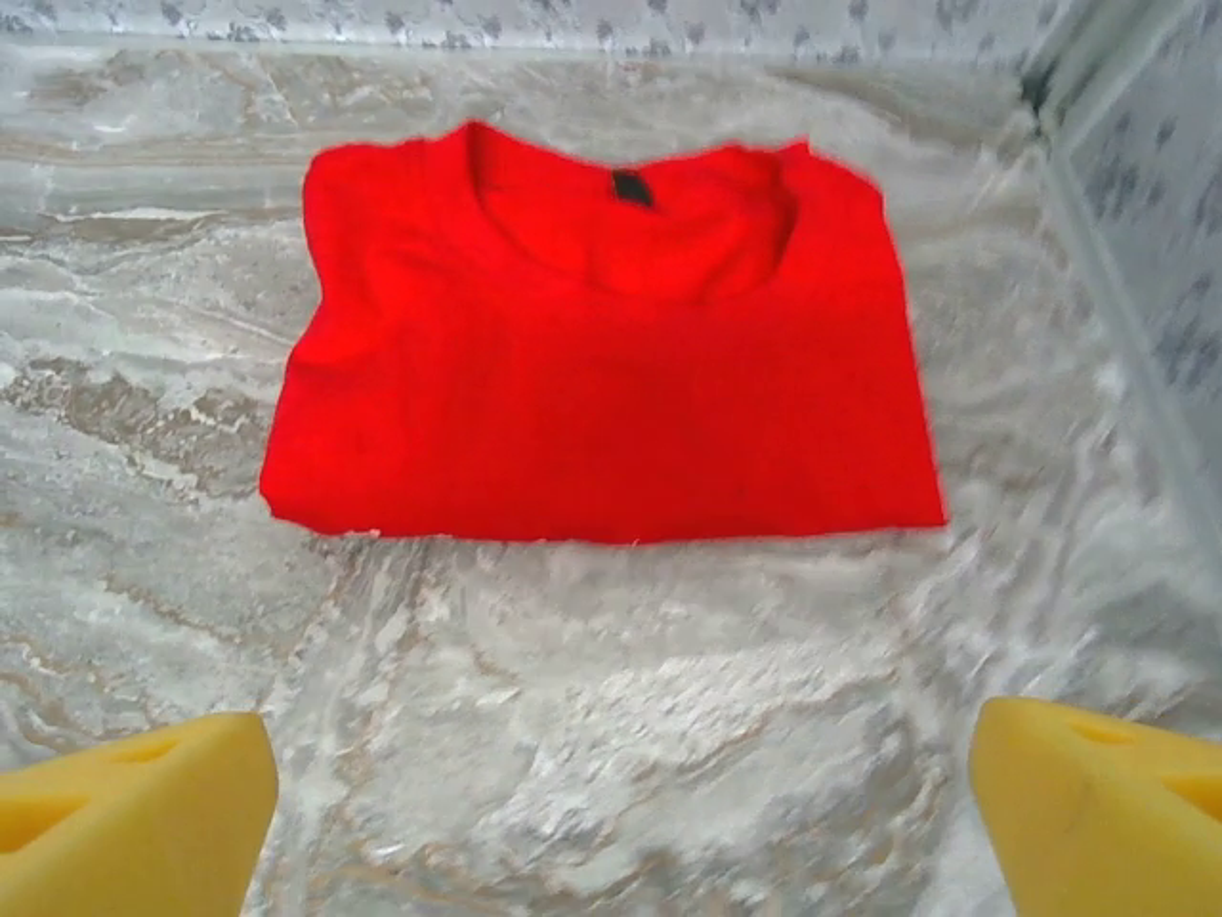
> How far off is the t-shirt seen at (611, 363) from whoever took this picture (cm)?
The t-shirt seen at (611, 363) is at a depth of 27.1 cm.
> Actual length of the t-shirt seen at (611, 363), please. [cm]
Along its longest axis, the t-shirt seen at (611, 363) measures 23.6 cm.
